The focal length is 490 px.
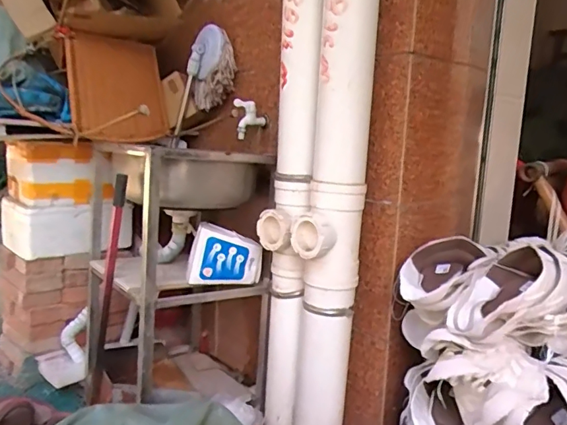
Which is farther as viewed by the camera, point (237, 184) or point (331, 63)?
point (237, 184)

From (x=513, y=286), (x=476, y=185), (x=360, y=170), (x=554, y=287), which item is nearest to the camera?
(x=554, y=287)

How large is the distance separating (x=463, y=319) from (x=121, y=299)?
102.9 centimetres

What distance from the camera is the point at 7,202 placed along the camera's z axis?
1.411 m

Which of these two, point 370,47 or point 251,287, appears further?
point 251,287

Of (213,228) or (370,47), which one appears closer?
(370,47)

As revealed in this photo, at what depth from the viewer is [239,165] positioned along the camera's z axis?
3.902ft

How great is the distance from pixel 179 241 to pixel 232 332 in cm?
42.8

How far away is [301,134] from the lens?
1086 mm

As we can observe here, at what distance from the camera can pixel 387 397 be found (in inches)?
42.42

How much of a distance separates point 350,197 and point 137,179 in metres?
0.503

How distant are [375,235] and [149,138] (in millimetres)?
778

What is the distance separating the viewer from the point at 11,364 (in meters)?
1.494

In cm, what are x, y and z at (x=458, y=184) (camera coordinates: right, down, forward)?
(39.9, -6.4, 111.1)

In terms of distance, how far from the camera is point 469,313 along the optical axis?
864 millimetres

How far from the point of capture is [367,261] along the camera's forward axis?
3.518 ft

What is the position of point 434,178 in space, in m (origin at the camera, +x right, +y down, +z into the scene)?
(0.331, -0.075, 1.068)

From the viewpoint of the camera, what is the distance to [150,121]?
4.794ft

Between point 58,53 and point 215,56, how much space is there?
1.482 ft

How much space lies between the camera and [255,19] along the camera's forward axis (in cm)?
132.9

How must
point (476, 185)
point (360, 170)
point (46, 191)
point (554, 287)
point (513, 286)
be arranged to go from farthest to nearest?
point (46, 191), point (476, 185), point (360, 170), point (513, 286), point (554, 287)

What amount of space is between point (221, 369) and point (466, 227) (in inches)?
32.16

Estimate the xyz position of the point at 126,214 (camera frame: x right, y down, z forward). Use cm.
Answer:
(-48.5, 0.7, 150.3)
